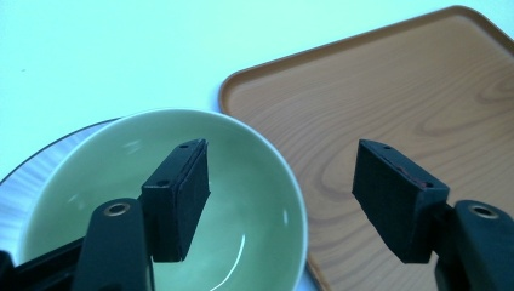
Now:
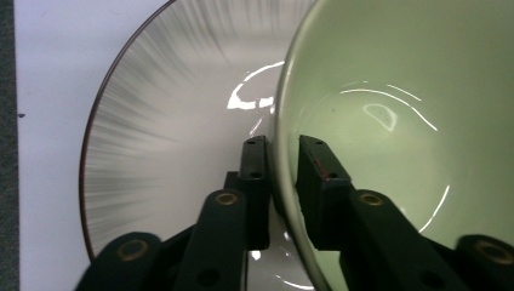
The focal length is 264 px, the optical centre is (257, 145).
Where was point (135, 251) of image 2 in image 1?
on the gripper
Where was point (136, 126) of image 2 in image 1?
out of view
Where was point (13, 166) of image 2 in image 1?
out of view
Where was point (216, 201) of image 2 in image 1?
on the gripper
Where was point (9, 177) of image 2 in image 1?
out of view
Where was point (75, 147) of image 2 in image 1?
out of view
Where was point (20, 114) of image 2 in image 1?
out of view
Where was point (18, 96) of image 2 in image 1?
out of view
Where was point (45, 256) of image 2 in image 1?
out of view
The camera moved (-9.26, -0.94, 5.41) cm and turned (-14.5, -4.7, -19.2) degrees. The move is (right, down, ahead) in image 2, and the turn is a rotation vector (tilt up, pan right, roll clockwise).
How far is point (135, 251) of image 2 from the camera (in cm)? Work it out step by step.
Match in image 1: it moves with the camera, so can't triangulate
Depth by eye ≈ 5.4 cm
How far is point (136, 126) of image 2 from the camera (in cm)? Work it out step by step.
Match in image 1: out of view, so can't triangulate
Depth by eye ≈ 10.8 cm
